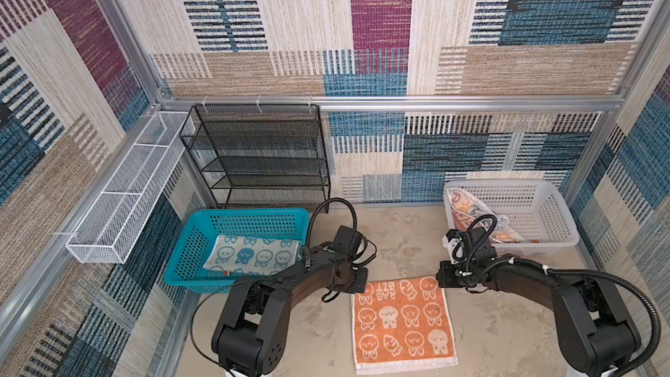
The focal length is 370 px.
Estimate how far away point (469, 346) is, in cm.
91.6
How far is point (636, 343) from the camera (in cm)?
52.4
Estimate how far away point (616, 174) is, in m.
1.010
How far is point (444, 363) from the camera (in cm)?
88.2
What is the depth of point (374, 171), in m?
1.171
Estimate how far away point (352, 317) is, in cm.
95.3
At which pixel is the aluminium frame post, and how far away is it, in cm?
(574, 191), 120.3 cm
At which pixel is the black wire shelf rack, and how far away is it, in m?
(249, 156), 1.115 m
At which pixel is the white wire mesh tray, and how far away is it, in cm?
(143, 172), 83.0 cm
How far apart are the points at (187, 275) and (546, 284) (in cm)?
89.4
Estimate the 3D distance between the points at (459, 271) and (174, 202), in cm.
80.3
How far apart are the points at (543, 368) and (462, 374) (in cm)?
19.7
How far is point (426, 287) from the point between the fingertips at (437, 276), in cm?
4.2
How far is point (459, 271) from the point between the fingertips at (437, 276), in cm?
13.7
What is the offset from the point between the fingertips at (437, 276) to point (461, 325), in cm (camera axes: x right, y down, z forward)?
5.5, 11.9, -5.5
